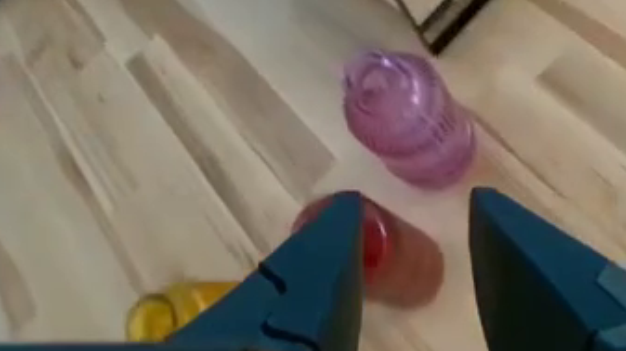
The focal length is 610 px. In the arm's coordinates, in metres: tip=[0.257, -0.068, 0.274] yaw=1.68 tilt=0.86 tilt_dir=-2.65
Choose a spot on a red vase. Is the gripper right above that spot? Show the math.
Red vase: pixel (385, 240)
Spot straight below the gripper: (573, 327)
Offset right in the picture ≈ -0.076 m
Offset up in the picture ≈ 0.035 m
Picture right, in the arm's axes = (cos(yaw), sin(yaw)) = (cos(1.68), sin(1.68)) = (-0.109, 0.994)
Picture up, in the arm's axes = (-sin(yaw), cos(yaw)) = (-0.994, -0.109)
Move = offset right * picture right + offset up * picture up = -0.076 * (-0.109, 0.994) + 0.035 * (-0.994, -0.109) = (-0.027, -0.079) m
New position = tip + move = (0.257, -0.068) + (-0.027, -0.079) = (0.230, -0.147) m
Length of the move = sqrt((-0.027)^2 + (-0.079)^2) = 0.083 m
Lined up (within 0.02 m)? 0.083 >= 0.02, so no
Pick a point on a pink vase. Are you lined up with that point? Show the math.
Pink vase: pixel (407, 119)
Spot straight below the gripper: (573, 327)
Offset right in the picture ≈ -0.064 m
Offset up in the picture ≈ 0.103 m
Picture right, in the arm's axes = (cos(yaw), sin(yaw)) = (cos(1.68), sin(1.68)) = (-0.109, 0.994)
Picture up, in the arm's axes = (-sin(yaw), cos(yaw)) = (-0.994, -0.109)
Move = offset right * picture right + offset up * picture up = -0.064 * (-0.109, 0.994) + 0.103 * (-0.994, -0.109) = (-0.095, -0.075) m
New position = tip + move = (0.257, -0.068) + (-0.095, -0.075) = (0.162, -0.143) m
Length of the move = sqrt((-0.095)^2 + (-0.075)^2) = 0.121 m
Lined up (within 0.02 m)? 0.121 >= 0.02, so no
